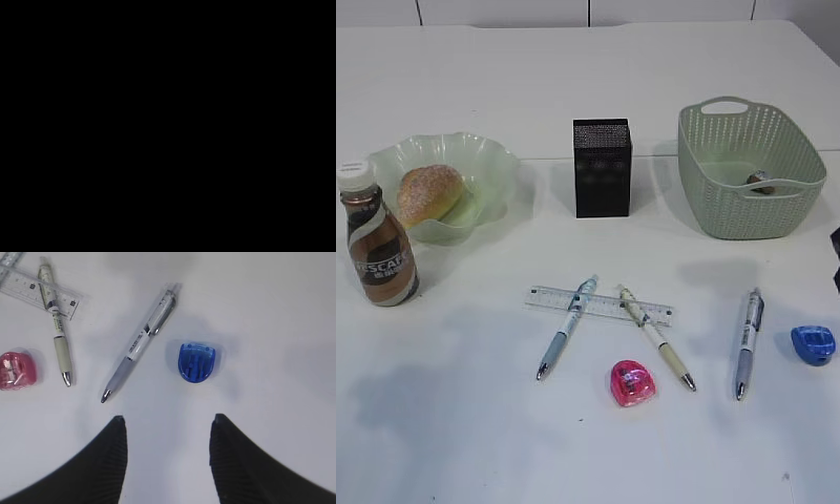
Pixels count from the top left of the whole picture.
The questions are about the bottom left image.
Horizontal alignment with the blue pencil sharpener at [197, 362] requires moving which way, left or right? right
